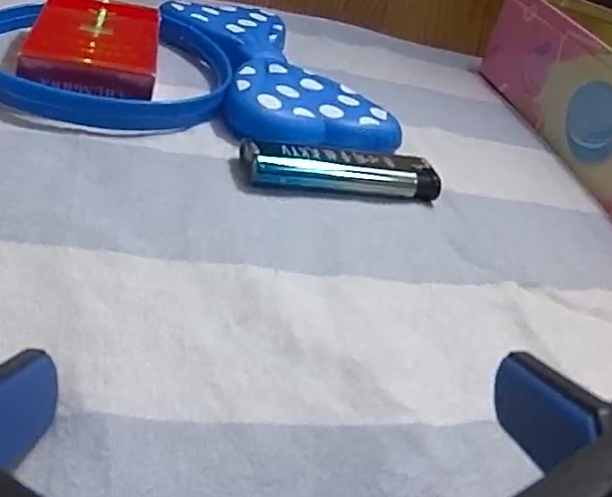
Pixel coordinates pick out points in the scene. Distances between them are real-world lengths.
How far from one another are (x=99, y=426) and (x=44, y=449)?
0.015 meters

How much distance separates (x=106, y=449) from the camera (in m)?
0.142

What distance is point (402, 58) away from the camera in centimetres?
41.8

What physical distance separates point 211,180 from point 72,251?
0.065 m

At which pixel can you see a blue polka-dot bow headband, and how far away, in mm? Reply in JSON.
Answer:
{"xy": [280, 81], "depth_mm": 284}

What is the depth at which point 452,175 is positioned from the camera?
0.973 ft

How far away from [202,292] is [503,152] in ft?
0.675

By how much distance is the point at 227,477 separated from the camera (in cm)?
14.6

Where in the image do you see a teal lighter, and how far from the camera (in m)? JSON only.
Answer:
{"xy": [340, 171], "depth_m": 0.250}

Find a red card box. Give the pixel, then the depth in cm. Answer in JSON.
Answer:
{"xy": [91, 43], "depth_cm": 25.4}

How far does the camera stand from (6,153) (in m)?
0.215

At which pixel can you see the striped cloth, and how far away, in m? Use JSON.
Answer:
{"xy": [199, 305], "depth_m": 0.188}

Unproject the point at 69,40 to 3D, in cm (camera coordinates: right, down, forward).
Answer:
(-9.5, -8.3, 24.9)

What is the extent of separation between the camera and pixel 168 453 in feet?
0.482

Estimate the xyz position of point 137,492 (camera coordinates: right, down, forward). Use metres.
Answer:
(-0.036, 0.054, 0.137)

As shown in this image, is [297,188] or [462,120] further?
[462,120]

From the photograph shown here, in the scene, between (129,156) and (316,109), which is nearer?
(129,156)

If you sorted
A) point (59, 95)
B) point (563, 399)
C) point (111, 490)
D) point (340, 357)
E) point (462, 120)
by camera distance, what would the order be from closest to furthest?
point (563, 399) → point (111, 490) → point (340, 357) → point (59, 95) → point (462, 120)

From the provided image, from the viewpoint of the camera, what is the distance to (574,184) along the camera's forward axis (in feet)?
1.093

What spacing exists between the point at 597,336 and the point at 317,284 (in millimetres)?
108

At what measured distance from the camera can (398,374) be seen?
188 mm
